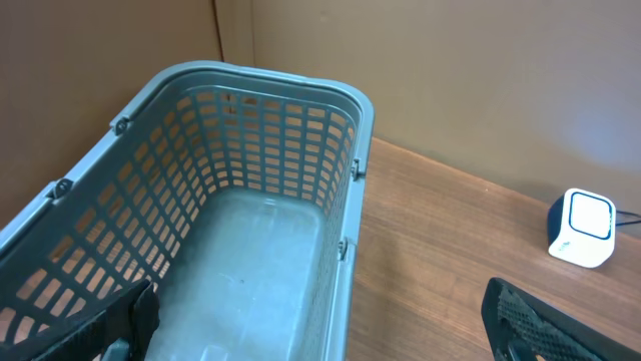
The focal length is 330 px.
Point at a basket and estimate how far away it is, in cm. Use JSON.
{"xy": [205, 205], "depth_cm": 60.2}
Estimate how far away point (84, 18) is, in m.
0.466
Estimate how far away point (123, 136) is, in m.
0.382
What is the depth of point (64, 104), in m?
0.484
